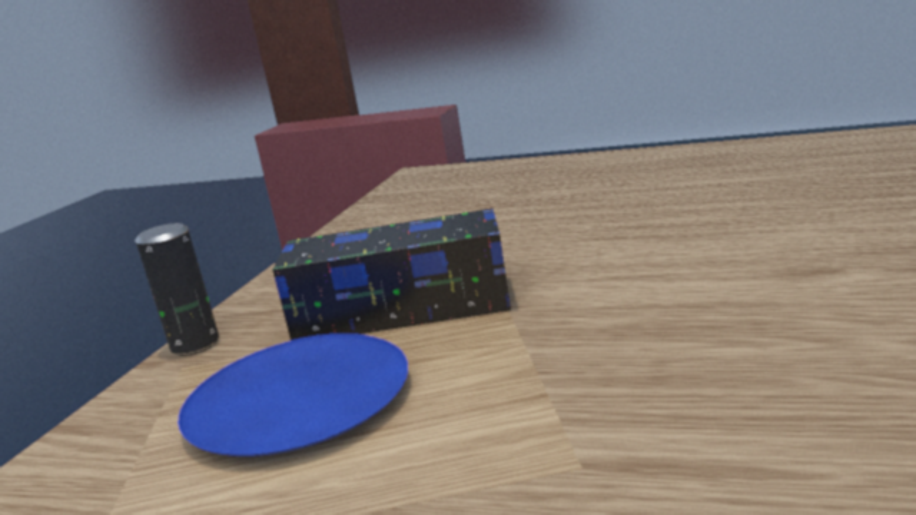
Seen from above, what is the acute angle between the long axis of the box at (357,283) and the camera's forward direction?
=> 89°.
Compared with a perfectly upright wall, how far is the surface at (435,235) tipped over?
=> 89°.
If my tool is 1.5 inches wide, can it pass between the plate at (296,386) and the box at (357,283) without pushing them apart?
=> No.
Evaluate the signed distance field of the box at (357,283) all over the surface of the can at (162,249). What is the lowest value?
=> 3.4 inches.
